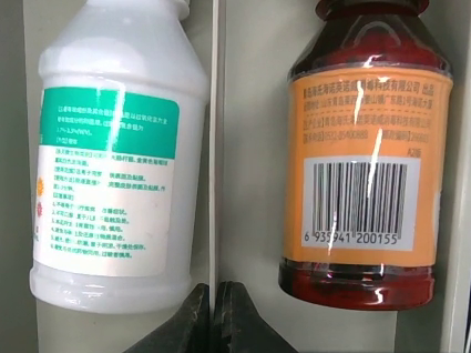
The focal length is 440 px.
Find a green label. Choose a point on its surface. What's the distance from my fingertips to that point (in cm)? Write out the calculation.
Where the fingertips would meet: pixel (216, 290), depth ~ 14.9 cm
Green label: pixel (80, 118), depth ~ 10.5 cm
Ahead = object depth - fingertip depth = 10.5 - 14.9 = -4.4 cm
Right of the fingertips ~ -3.1 cm
Down from the fingertips ~ -4.7 cm
Straight-line distance = sqrt(ahead**2 + right**2 + down**2) = sqrt((-4.4)**2 + (-3.1)**2 + (-4.7)**2) = 7.1 cm
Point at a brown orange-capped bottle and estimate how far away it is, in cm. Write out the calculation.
Position in the image: (370, 81)
Edges: (289, 135), (443, 143)
Size in pixels = sqrt((443 - 289)**2 + (143 - 135)**2) = 154 px
True size ~ 4.0 cm
Distance from the camera = focal length * true size / size in pixels = 440 * 4.0 / 154 = 11.4 cm
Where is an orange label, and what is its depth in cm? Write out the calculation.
Position in the image: (368, 125)
Edges: (363, 265), (372, 68)
Size in pixels = sqrt((372 - 363)**2 + (265 - 68)**2) = 197 px
True size ~ 5.0 cm
Distance from the camera = focal length * true size / size in pixels = 440 * 5.0 / 197 = 11.2 cm
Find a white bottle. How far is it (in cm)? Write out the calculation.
Position in the image: (124, 79)
Edges: (40, 137), (199, 144)
Size in pixels = sqrt((199 - 40)**2 + (144 - 137)**2) = 159 px
True size ~ 4.1 cm
Distance from the camera = focal length * true size / size in pixels = 440 * 4.1 / 159 = 11.3 cm
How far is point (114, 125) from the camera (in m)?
0.106
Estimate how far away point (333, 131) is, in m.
0.111
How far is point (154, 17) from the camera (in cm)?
11.2
